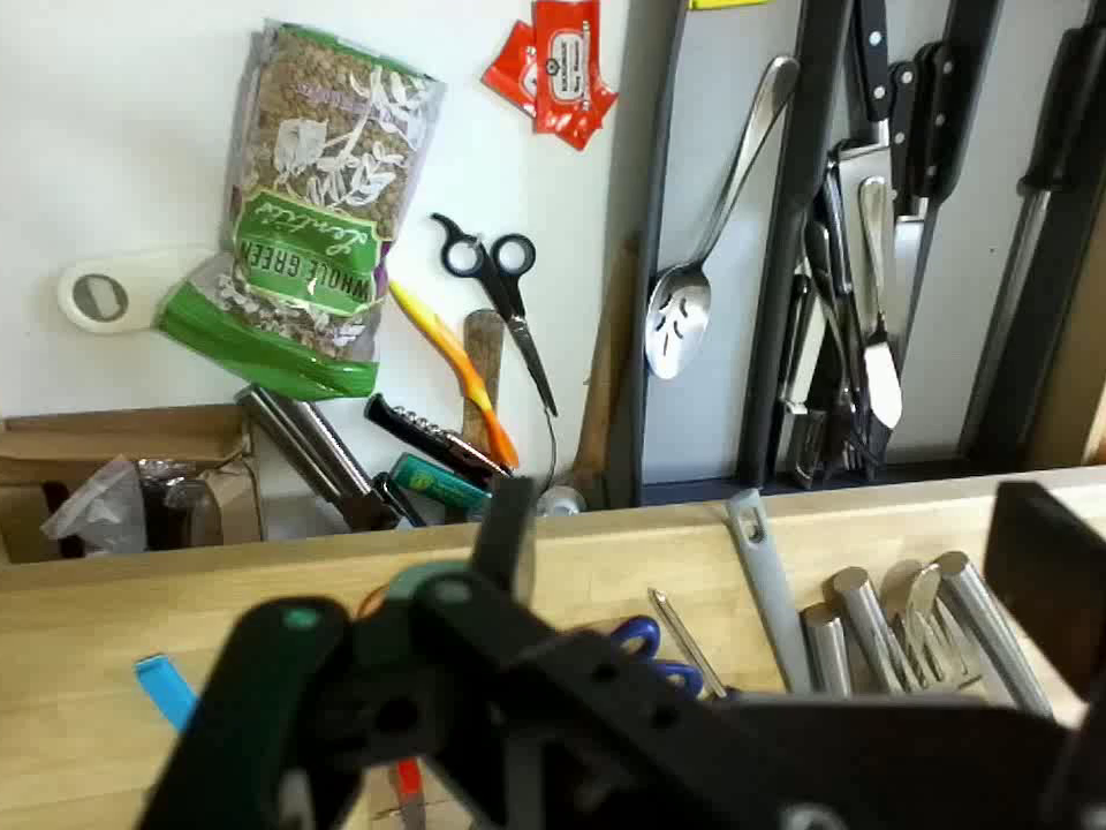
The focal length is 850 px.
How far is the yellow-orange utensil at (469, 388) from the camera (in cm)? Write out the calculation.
Actual size ≈ 15.1 cm
Edges: (408, 290), (517, 464)
Apparent size = √((517 − 408)² + (464 − 290)²) = 205 px
Depth = focal length × actual size / apparent size = 850 × 15.1 / 205 = 62.6 cm
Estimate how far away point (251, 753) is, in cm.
8.5
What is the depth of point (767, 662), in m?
0.522
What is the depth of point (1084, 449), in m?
0.632
